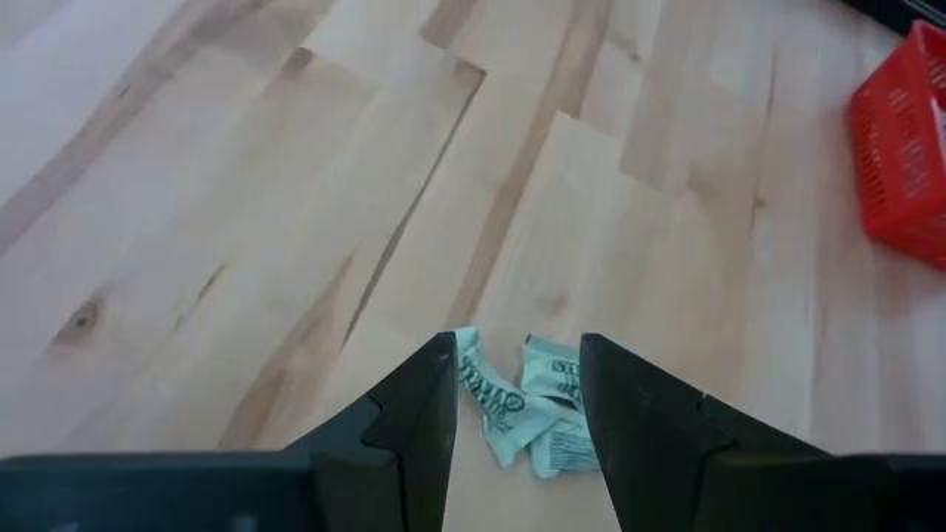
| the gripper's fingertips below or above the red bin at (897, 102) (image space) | Below |
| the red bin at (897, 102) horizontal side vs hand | Right |
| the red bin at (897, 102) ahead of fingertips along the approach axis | 22.9 centimetres |
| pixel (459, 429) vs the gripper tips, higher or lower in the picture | Lower |
